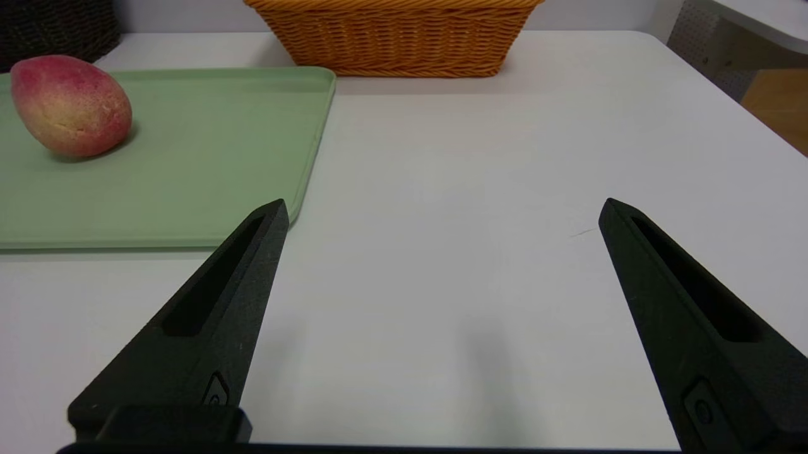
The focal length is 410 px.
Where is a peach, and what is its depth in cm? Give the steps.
Position in the image: (71, 106)
Opposite edges: (71, 57), (71, 158)
Span in the image = 158 - 57 = 101 px
Actual span ≈ 7.7 cm
Depth = focal length · actual span / span in the image = 410 · 7.7 / 101 = 31.3 cm
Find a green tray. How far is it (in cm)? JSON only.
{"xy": [190, 190], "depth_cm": 30.1}
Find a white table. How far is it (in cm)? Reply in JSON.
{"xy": [480, 190], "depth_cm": 30.1}
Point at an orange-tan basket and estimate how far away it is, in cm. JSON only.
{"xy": [391, 38], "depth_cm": 40.4}
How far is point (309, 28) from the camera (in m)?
0.398
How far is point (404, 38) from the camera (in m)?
0.403
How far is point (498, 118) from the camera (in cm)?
37.8
